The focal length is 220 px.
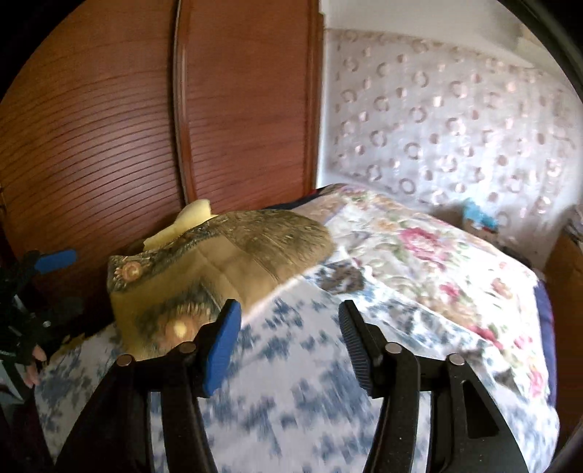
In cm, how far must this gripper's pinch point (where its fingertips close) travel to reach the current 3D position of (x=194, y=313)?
14.6

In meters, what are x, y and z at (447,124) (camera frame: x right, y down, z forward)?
(1.139, -0.915, 1.210)

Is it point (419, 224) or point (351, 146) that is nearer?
point (419, 224)

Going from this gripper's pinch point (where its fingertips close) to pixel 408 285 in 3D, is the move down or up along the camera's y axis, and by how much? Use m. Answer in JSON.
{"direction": "down", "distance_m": 0.083}

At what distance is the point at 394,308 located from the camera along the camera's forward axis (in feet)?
1.88

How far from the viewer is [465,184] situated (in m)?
1.33

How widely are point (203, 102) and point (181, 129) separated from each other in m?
0.12

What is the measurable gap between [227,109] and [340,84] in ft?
4.79

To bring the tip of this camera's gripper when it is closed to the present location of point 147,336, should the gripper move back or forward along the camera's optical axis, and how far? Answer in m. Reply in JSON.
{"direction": "forward", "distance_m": 0.065}

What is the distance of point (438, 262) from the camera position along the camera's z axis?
78.0 centimetres

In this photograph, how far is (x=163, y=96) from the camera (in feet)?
1.61

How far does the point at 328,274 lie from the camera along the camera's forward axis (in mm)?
670

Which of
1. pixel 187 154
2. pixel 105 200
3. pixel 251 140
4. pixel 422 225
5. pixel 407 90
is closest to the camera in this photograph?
pixel 105 200

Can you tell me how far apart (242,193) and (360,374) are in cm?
90.7

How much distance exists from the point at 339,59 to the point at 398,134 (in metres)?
0.86

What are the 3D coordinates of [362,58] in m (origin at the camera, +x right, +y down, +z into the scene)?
(0.569, -1.570, 1.326)

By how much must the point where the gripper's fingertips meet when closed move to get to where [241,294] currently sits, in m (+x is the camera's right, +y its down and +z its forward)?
(-0.059, 0.016, 0.121)

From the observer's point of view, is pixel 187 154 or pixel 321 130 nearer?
pixel 187 154

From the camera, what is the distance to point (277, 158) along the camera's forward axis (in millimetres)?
975

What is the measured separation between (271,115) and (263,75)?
0.19m

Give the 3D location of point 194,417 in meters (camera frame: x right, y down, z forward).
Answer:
(-0.026, 0.045, 0.043)

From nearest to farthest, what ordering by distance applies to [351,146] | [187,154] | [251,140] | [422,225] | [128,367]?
[128,367]
[187,154]
[251,140]
[422,225]
[351,146]

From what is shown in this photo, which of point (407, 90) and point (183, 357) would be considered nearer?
point (183, 357)

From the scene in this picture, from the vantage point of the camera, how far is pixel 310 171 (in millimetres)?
1201

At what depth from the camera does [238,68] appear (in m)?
0.61

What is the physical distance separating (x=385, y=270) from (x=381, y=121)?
1439mm

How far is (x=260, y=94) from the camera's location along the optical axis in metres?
0.74
